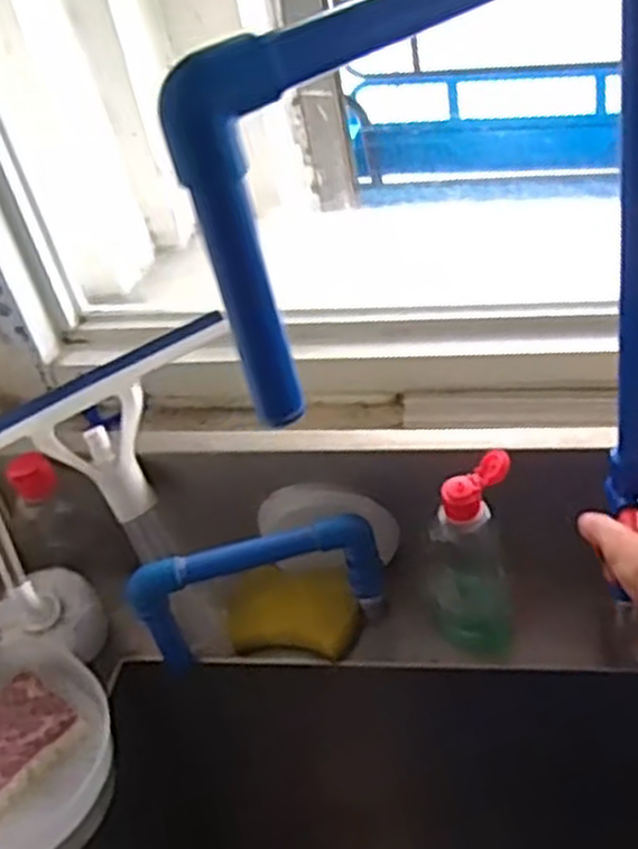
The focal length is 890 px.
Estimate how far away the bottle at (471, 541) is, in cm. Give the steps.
Edges: (487, 452), (491, 657)
Real size: about 15.8 cm
Size in pixels = sqrt((491 - 487)^2 + (657 - 452)^2) = 205 px
Depth = focal length * real size / size in pixels = 890 * 15.8 / 205 = 68.6 cm
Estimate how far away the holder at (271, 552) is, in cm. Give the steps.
Edges: (140, 621), (377, 544)
Real size: about 19.3 cm
Size in pixels = sqrt((377 - 140)^2 + (621 - 544)^2) = 249 px
Depth = focal length * real size / size in pixels = 890 * 19.3 / 249 = 69.0 cm
